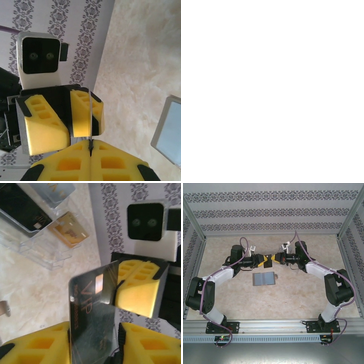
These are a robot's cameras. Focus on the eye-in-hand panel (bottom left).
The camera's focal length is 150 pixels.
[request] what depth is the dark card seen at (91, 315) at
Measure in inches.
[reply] approx. 3.5 in
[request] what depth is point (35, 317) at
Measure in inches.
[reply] approx. 11.8 in
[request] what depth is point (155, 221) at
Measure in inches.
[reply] approx. 6.1 in
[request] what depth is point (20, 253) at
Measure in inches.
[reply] approx. 11.0 in
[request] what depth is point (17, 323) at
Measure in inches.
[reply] approx. 10.3 in
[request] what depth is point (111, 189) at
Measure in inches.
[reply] approx. 26.5 in
